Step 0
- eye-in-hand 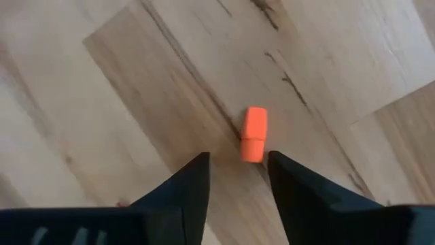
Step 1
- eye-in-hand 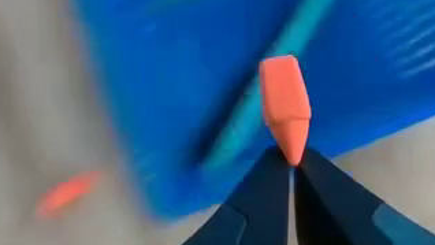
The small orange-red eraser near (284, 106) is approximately 11 mm in width.
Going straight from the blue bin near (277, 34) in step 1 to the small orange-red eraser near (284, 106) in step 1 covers 141 mm.
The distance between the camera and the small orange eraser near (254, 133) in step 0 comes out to 102 mm.
